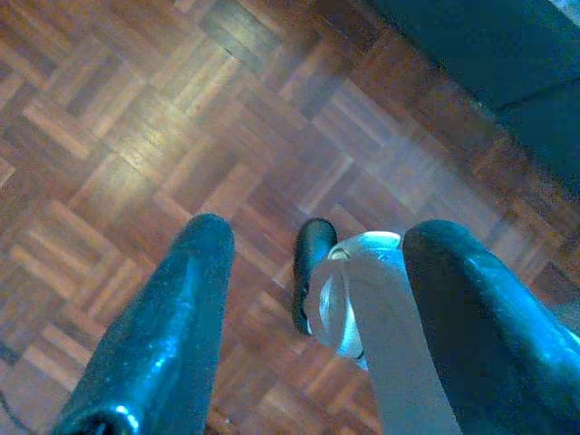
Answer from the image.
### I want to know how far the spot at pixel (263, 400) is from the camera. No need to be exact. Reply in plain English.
The spot at pixel (263, 400) is at a depth of 66 cm.

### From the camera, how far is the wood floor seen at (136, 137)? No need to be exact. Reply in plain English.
The depth of the wood floor seen at (136, 137) is 62 cm.

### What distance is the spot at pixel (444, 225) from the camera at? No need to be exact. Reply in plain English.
From the viewpoint of this photo, the spot at pixel (444, 225) is 9 cm away.

